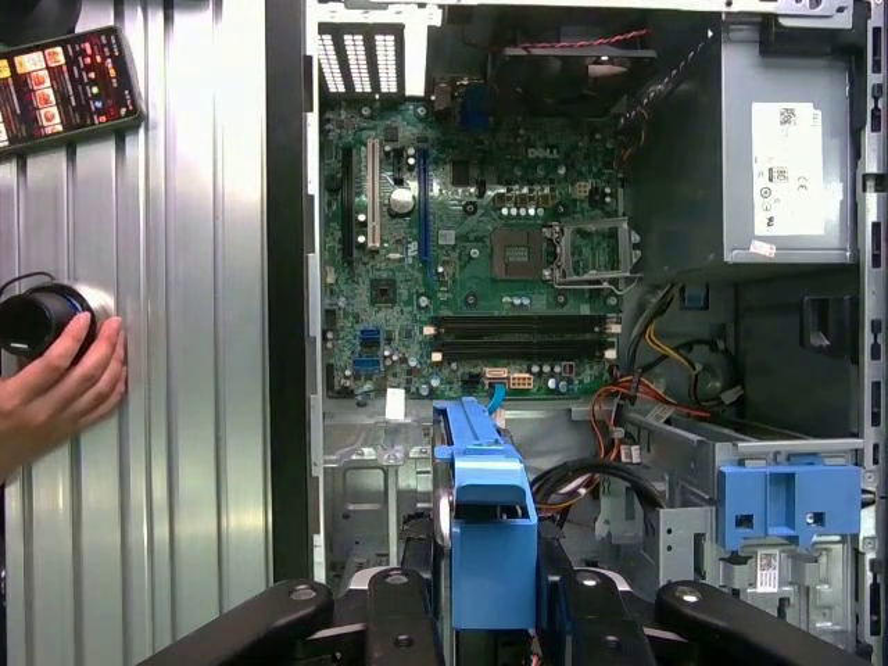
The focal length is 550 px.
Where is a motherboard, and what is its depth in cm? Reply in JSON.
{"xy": [479, 242], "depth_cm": 45.0}
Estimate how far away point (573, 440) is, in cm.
46.7
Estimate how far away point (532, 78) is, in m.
0.34
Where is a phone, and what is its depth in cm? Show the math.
Pixel: (70, 89)
Edges: (50, 41), (73, 139)
Size in pixels = √((73 - 50)² + (139 - 41)²) = 101 px
Physical size ≈ 7.9 cm
Distance = focal length · physical size / size in pixels = 550 · 7.9 / 101 = 43.0 cm
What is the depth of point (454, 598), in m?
0.13
